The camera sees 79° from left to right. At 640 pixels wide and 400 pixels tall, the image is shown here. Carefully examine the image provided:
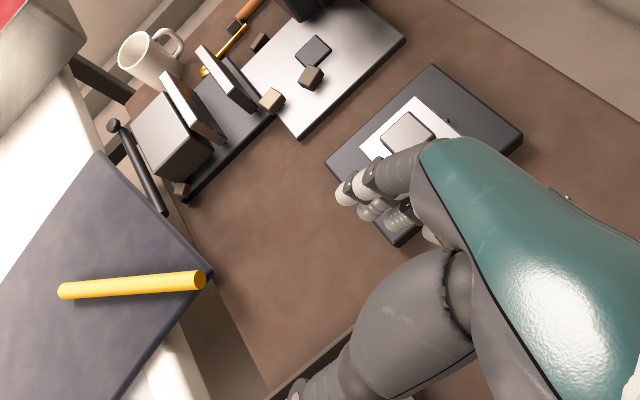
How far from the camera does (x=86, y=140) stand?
2.555 feet

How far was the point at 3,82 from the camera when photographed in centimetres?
83.8

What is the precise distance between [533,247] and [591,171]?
0.44 meters

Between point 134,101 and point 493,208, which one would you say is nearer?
point 493,208

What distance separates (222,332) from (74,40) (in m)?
1.00

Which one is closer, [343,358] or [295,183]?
[343,358]

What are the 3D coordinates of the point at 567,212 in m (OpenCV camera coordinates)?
(0.057, 0.003, 0.090)

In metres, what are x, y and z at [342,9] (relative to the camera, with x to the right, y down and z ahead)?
(0.036, -0.308, 0.630)

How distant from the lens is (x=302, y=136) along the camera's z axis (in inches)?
23.62

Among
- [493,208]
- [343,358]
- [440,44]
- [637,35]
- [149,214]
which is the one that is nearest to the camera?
[493,208]

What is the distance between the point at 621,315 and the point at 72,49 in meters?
1.06

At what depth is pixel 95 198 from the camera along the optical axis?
26.68 inches

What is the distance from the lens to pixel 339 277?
520 millimetres

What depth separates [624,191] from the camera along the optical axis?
413 mm

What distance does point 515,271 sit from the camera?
0.08m

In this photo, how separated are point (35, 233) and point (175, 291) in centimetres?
37.2

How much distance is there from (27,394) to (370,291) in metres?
0.57

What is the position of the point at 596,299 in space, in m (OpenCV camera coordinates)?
(0.047, 0.017, 0.066)

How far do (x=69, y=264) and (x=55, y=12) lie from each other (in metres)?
0.55

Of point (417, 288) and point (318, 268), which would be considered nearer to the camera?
point (417, 288)

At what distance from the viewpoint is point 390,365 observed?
0.339 ft

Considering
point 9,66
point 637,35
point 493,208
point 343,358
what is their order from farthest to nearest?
1. point 637,35
2. point 9,66
3. point 343,358
4. point 493,208

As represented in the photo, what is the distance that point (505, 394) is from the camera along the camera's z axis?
76mm
